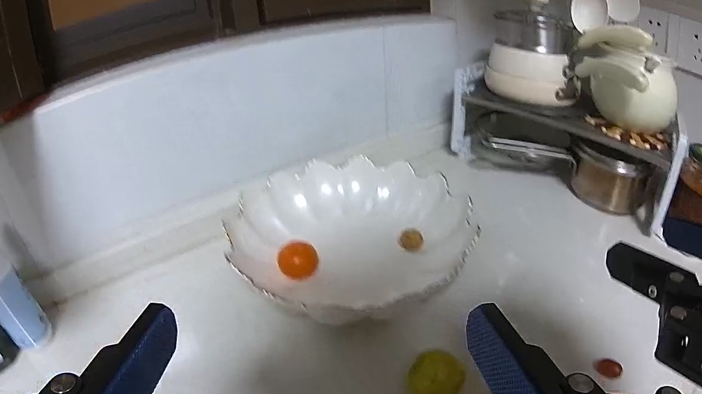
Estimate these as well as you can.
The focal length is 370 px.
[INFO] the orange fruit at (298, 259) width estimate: 4.6 centimetres
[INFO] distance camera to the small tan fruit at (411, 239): 42.1 centimetres
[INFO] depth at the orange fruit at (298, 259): 39.4 centimetres
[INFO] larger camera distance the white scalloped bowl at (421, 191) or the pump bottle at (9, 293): the white scalloped bowl
